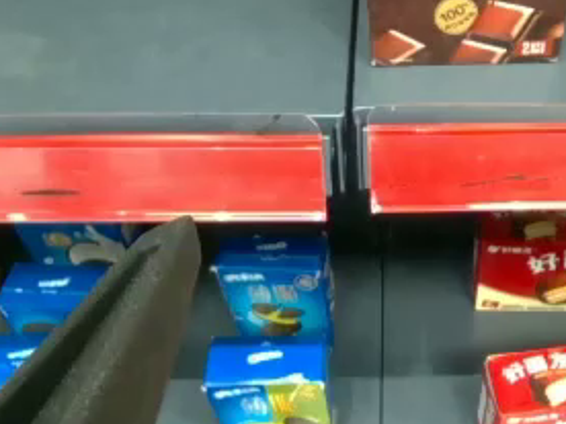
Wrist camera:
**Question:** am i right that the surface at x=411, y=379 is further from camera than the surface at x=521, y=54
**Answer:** yes

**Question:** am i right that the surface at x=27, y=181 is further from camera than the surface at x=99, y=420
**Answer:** yes

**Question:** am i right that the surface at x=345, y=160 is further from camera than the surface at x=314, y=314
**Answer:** no

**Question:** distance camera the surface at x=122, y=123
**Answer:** roughly 32.9 cm

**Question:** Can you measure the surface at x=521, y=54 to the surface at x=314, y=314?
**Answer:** roughly 34.8 cm

